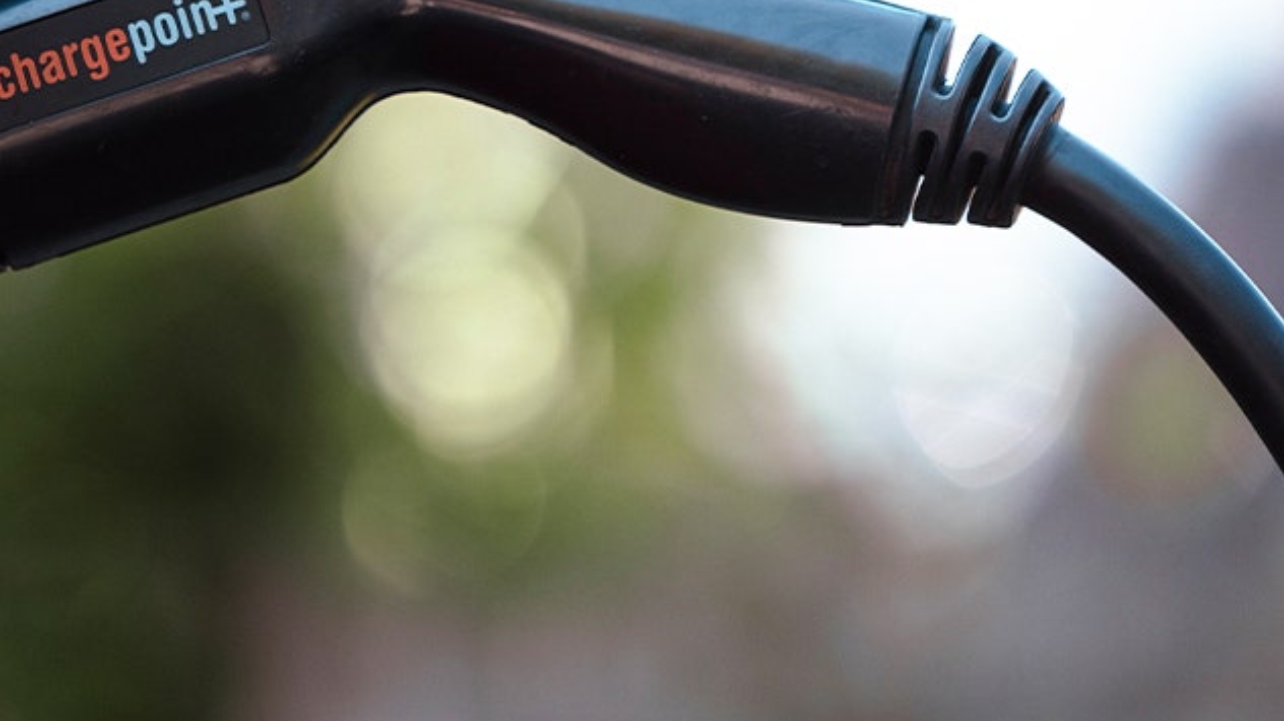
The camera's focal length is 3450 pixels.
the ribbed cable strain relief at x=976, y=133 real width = 3.8 centimeters.
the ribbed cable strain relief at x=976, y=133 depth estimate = 69.9 centimeters.
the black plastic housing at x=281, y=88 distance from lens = 64.9 centimeters.
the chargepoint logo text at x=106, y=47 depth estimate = 64.4 centimeters.
